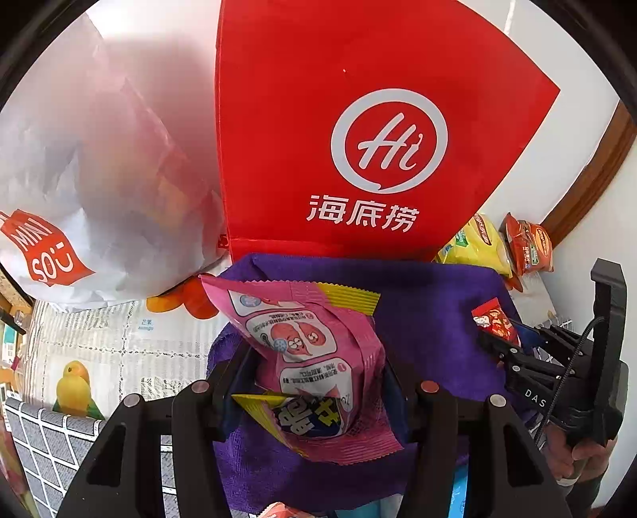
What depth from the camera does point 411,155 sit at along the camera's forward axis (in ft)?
0.478

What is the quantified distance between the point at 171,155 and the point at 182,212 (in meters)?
0.049

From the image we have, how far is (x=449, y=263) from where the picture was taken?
0.272 meters

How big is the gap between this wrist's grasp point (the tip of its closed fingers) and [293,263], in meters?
0.104

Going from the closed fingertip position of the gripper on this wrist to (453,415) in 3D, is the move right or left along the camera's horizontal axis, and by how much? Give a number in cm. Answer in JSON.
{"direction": "right", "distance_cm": 4.3}

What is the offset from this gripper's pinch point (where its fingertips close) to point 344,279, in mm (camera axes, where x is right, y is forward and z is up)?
(30, 109, 33)

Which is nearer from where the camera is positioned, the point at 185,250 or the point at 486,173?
the point at 486,173

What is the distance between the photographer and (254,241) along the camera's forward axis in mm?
209

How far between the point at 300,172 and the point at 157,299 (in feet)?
0.591

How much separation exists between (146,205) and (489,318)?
0.304 m

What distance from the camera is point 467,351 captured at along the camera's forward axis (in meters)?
0.230

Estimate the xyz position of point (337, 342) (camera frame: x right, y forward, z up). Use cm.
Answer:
(0.8, 8.6, -2.4)

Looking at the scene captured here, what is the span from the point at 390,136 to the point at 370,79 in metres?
0.043

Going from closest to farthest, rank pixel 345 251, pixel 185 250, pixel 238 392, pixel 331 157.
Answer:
pixel 238 392 < pixel 331 157 < pixel 185 250 < pixel 345 251

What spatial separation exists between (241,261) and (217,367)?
0.426 feet

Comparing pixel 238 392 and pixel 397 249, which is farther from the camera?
pixel 397 249

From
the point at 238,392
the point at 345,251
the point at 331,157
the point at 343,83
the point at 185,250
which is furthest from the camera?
the point at 345,251

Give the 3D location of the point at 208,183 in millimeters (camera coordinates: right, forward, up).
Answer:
(-102, 209, 90)

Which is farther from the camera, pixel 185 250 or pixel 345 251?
pixel 345 251

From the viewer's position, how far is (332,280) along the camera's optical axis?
0.237 meters

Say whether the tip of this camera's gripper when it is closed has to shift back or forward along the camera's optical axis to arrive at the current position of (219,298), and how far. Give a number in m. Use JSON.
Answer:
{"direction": "back", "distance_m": 0.035}

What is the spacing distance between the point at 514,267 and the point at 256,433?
498 millimetres

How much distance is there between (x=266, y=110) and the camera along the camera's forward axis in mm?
113

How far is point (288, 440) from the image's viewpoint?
8.2cm

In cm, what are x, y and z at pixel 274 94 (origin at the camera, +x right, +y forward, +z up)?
(-2.2, 10.5, 9.9)

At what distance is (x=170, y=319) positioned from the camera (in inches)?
7.85

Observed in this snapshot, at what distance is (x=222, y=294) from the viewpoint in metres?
0.096
